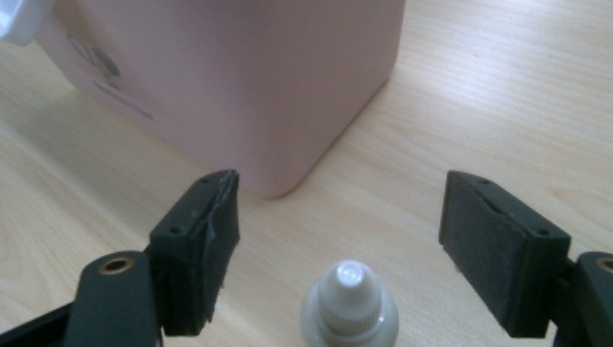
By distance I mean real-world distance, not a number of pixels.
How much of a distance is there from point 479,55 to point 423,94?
0.06 meters

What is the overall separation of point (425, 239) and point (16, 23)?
0.19 metres

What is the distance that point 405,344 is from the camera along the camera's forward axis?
144 millimetres

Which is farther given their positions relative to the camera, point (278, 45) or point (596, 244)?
point (596, 244)

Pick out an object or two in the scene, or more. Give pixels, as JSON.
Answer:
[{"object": "small white-capped bottle", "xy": [350, 307]}]

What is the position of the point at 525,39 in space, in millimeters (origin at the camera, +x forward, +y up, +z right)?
(257, 99, 162)

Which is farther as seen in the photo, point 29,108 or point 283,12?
point 29,108

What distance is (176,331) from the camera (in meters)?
0.07

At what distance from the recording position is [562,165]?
7.42 inches

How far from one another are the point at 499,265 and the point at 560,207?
5.18 inches

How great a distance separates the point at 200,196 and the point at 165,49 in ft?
0.23

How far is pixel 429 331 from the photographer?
0.15 meters

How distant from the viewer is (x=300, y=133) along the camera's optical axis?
16.9cm

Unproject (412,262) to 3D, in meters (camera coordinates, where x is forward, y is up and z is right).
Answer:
(0.164, -0.042, 0.050)

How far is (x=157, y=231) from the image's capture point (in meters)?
0.07

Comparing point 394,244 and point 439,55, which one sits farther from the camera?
point 439,55

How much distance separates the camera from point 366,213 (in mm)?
182

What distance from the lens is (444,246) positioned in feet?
0.32
